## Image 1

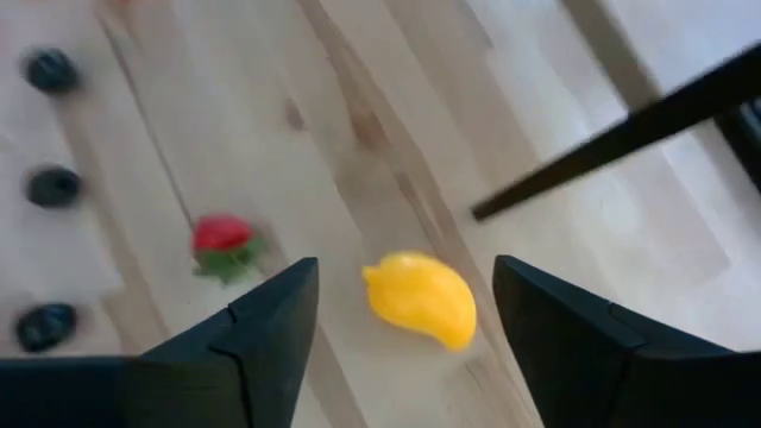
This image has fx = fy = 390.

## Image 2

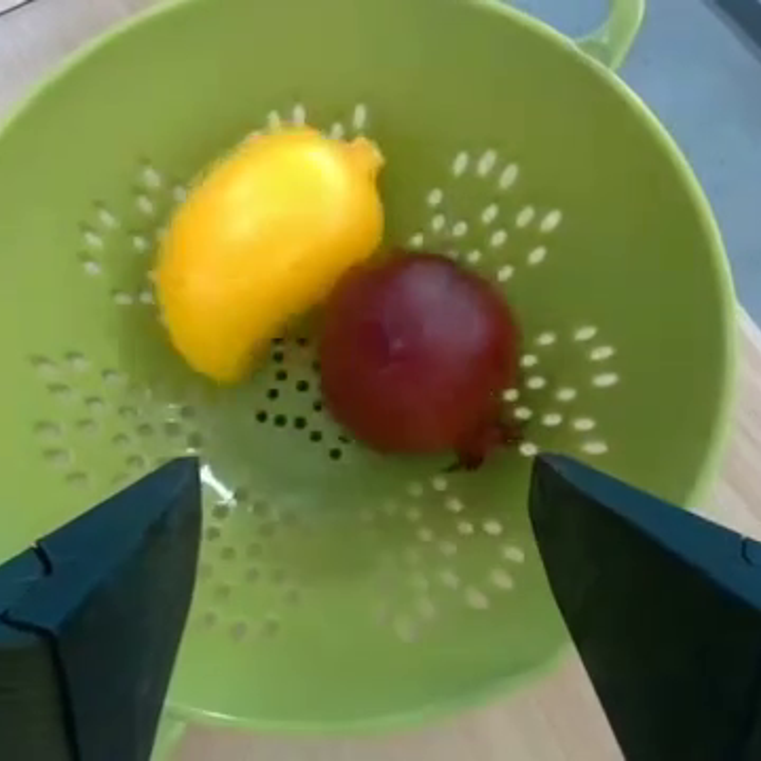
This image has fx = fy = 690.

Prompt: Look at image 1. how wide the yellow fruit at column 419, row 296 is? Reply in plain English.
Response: Just about 39 mm.

